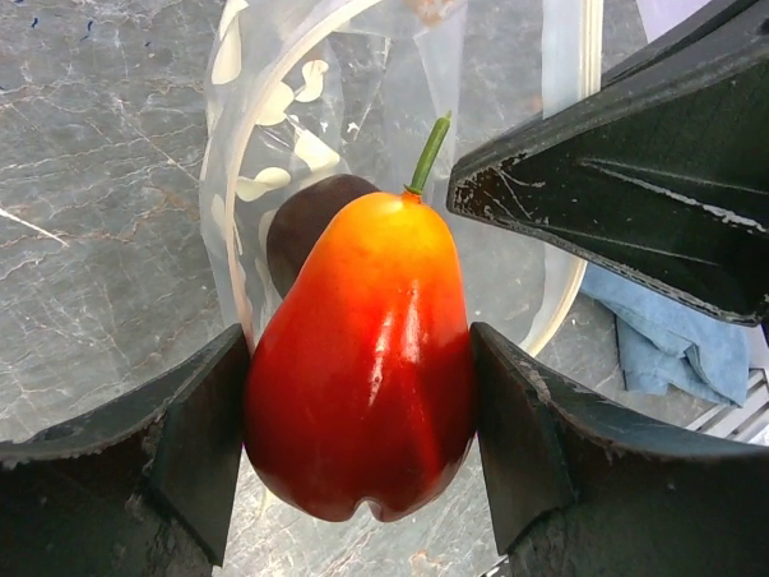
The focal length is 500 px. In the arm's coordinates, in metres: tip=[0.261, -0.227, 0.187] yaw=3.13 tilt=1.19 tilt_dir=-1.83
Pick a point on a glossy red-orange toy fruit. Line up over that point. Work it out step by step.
Glossy red-orange toy fruit: pixel (358, 397)
Where the gripper would land: (360, 334)
Offset right in the image ≈ -0.020 m
Offset up in the image ≈ -0.018 m
Image right, in the arm's axes = (cos(yaw), sin(yaw)) = (cos(3.13), sin(3.13)) = (-1.000, 0.012)
Image up, in the arm's axes = (-sin(yaw), cos(yaw)) = (-0.012, -1.000)
Move = offset right × image right + offset up × image up = -0.020 × (-1.000, 0.012) + (-0.018) × (-0.012, -1.000) = (0.020, 0.018) m
Goal = tip + move = (0.261, -0.227) + (0.020, 0.018) = (0.281, -0.209) m
Distance to move = √(0.020² + 0.018²) = 0.027 m
Lined up to begin with (within 0.02 m)? 0.027 ≥ 0.02, so no
